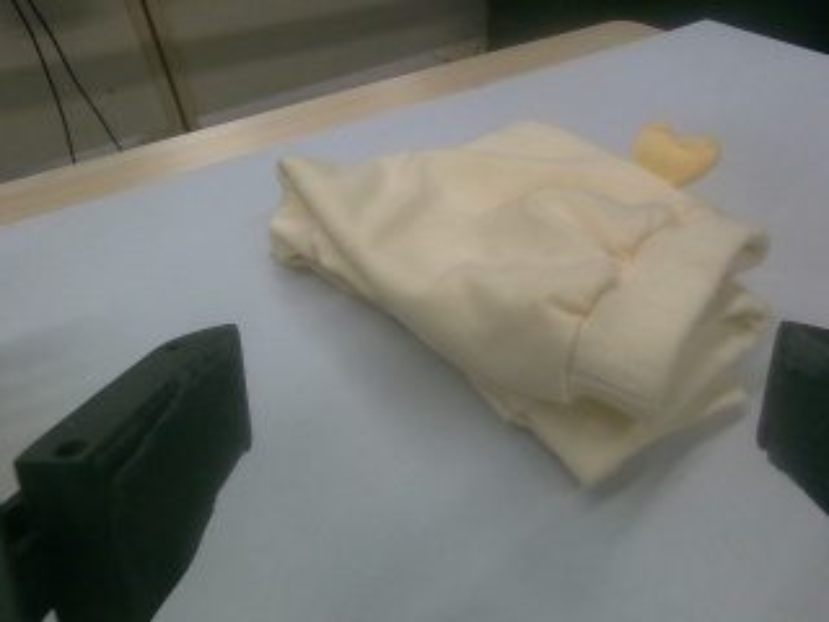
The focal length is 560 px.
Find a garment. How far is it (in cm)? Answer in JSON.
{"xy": [519, 260], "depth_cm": 19.0}
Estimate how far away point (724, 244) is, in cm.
18.4
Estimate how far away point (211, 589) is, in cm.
16.4
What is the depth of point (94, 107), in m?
1.210
